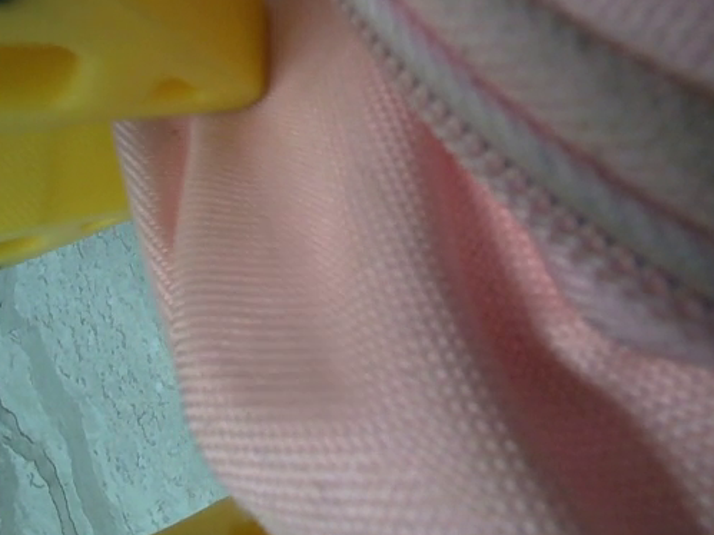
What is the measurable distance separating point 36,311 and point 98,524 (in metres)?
0.09

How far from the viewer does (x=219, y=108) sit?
6.2cm

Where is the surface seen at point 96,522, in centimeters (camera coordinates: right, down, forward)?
(-8.8, 8.6, 18.5)

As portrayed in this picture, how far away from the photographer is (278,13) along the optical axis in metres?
0.07

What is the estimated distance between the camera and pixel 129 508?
181 mm

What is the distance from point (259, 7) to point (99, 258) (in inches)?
6.80

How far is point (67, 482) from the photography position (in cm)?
19.4

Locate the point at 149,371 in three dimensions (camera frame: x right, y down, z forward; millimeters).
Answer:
(-71, 35, 189)

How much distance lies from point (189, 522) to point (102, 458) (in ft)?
0.47

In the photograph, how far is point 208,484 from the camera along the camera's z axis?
170 millimetres

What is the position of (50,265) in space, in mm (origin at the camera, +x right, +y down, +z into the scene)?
(-122, -1, 220)

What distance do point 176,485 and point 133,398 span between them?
1.34 inches

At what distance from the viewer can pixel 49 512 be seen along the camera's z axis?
0.20 meters

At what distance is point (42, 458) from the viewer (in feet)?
0.66

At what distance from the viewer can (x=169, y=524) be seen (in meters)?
0.17

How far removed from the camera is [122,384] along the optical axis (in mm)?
192

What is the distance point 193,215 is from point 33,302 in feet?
0.62

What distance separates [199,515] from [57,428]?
16.1 centimetres
